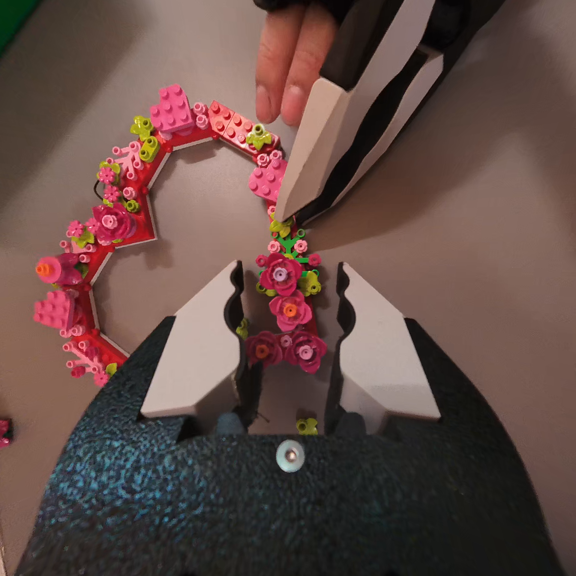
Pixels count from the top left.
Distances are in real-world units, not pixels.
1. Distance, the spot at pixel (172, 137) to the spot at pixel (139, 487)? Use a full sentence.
The distance from the spot at pixel (172, 137) to the spot at pixel (139, 487) is 17.6 centimetres.
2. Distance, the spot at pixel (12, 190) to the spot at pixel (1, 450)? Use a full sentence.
The distance from the spot at pixel (12, 190) to the spot at pixel (1, 450) is 19.3 centimetres.
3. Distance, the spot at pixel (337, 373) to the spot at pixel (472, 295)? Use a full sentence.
The distance from the spot at pixel (337, 373) to the spot at pixel (472, 295) is 12.7 centimetres.
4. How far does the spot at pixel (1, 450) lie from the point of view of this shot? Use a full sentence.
The spot at pixel (1, 450) is at a depth of 18.1 centimetres.
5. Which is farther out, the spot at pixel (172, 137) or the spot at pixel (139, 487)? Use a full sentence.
In this photo, of the spot at pixel (172, 137) and the spot at pixel (139, 487), the more distant one is the spot at pixel (172, 137).
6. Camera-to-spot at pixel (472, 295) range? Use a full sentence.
The spot at pixel (472, 295) appears at a camera distance of 15.0 centimetres.
